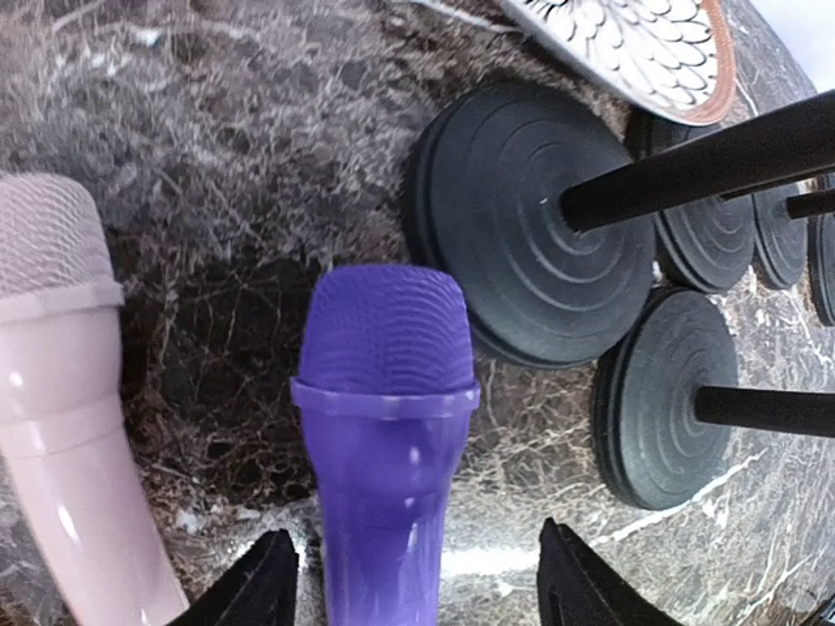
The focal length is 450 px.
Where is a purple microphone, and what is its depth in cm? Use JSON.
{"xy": [384, 387], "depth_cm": 9.7}
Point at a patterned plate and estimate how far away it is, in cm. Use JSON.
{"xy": [662, 52], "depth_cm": 19.4}
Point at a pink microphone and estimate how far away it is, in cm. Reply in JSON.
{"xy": [65, 449], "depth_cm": 7.9}
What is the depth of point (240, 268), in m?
0.128
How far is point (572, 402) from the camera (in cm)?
17.0
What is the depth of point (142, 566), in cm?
9.0
